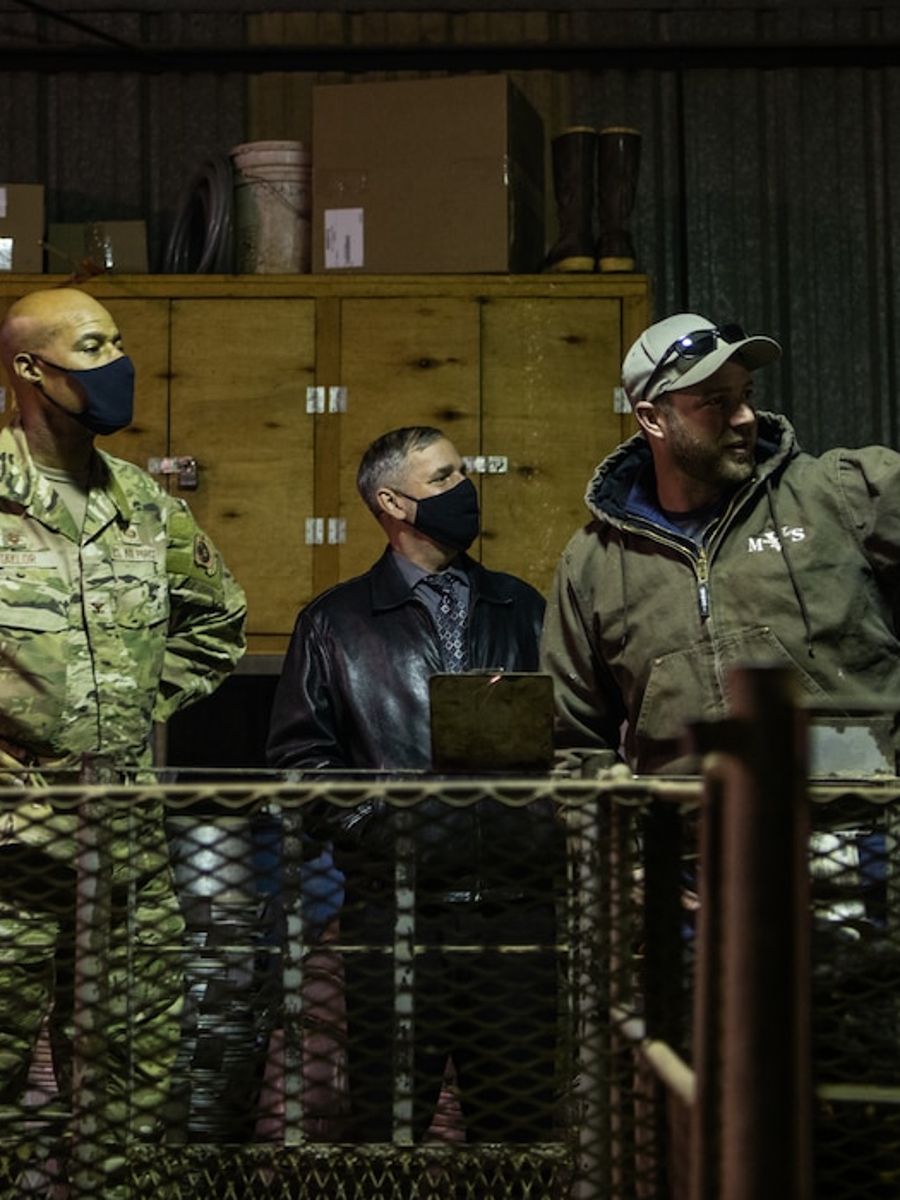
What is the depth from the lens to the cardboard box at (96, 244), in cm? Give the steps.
Edge pixels: (44, 246), (148, 243)
True size across the view: about 36.5 cm
Size in pixels = sqrt((148 - 44)^2 + (246 - 243)^2) = 104 px
Focal length: about 1860 px
Distance from the camera = focal length * true size / size in pixels = 1860 * 36.5 / 104 = 652.8 cm
